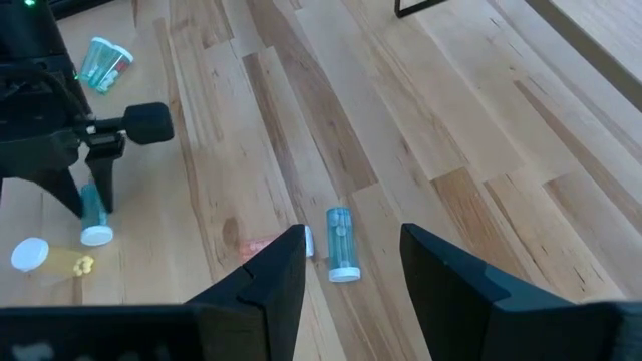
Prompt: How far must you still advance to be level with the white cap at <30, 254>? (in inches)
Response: About 5.3 inches.

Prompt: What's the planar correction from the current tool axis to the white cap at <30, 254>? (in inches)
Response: 10.2 inches to the left and 3.8 inches down.

